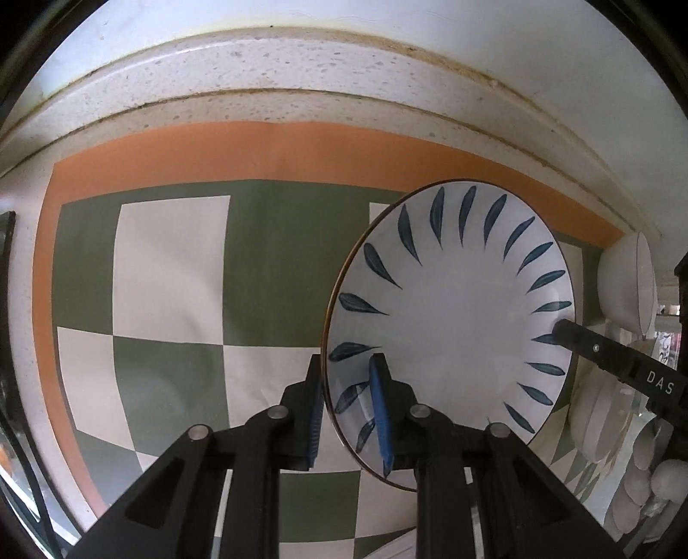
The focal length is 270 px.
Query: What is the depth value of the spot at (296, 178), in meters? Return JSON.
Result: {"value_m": 0.132}
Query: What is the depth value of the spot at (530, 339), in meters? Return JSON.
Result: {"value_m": 0.148}
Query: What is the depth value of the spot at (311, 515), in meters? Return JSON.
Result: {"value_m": 0.128}
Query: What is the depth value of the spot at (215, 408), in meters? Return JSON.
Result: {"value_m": 0.121}
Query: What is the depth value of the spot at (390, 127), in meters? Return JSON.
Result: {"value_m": 0.144}
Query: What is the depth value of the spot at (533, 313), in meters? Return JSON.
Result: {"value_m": 0.148}
